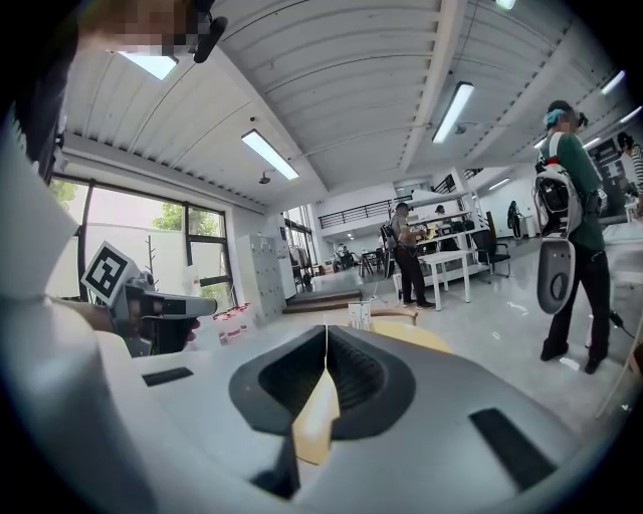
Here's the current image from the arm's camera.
Question: When you look at this photo, can you tell me which of the two, the spot at pixel <429, 170> or the spot at pixel <312, 158>, is positioned farther away from the camera that took it?
Answer: spot at pixel <429, 170>

Question: When you look at this photo, can you tell me which of the two, the spot at pixel <195, 271> or the spot at pixel <249, 279>, is positioned farther away from the camera that took it?
Answer: spot at pixel <249, 279>

Question: When you look at this photo, can you tell me which of the two, the spot at pixel <328, 146> or the spot at pixel <231, 139>, is positioned farther away from the camera that took it?
Answer: spot at pixel <328, 146>

Question: What depth would a depth sensor at the camera report for the spot at pixel <339, 294>? Measure in m. Leave out the unit.
Answer: 3.44

